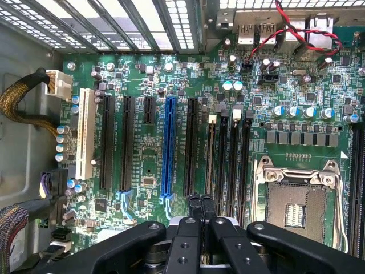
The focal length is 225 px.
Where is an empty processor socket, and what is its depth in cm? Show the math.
Pixel: (296, 206)
Edges: (267, 209), (323, 214)
Apparent size = sqrt((323 - 267)**2 + (214 - 209)**2) = 56 px
Physical size ~ 4.8 cm
Distance from the camera = focal length * physical size / apparent size = 225 * 4.8 / 56 = 19.3 cm
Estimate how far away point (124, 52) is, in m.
0.218
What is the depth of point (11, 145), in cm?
18.3
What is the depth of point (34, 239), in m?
0.217
